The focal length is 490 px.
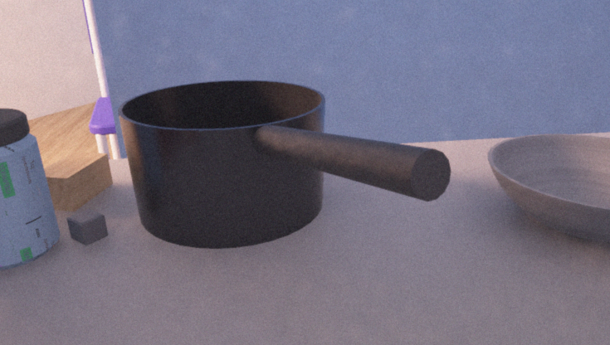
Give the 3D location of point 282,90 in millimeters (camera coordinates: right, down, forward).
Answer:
(-22, -80, 476)

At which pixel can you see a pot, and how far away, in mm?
[235, 170], 347 mm

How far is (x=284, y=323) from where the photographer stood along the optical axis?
290mm

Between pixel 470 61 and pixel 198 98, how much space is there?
1.825ft

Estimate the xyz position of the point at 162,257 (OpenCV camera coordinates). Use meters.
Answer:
(-0.106, 0.063, 0.361)

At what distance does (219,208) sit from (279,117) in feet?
0.522

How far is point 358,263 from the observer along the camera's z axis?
34.8 centimetres

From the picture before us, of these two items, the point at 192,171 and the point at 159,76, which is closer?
the point at 192,171

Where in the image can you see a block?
(87, 226)

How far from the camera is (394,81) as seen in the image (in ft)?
2.805

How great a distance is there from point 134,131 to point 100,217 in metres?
0.080

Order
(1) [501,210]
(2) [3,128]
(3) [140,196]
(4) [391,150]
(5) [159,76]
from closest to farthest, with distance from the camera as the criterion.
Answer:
1. (4) [391,150]
2. (2) [3,128]
3. (3) [140,196]
4. (1) [501,210]
5. (5) [159,76]

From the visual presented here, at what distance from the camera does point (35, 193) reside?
0.347 m

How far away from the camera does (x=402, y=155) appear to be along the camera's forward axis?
202mm

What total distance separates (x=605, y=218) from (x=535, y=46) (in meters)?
0.626

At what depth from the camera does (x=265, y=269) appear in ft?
1.127

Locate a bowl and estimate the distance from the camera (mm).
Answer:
(583,182), 447 mm

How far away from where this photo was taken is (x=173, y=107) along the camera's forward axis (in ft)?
1.542

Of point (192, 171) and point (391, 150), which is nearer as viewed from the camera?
point (391, 150)

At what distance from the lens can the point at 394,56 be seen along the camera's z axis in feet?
2.751
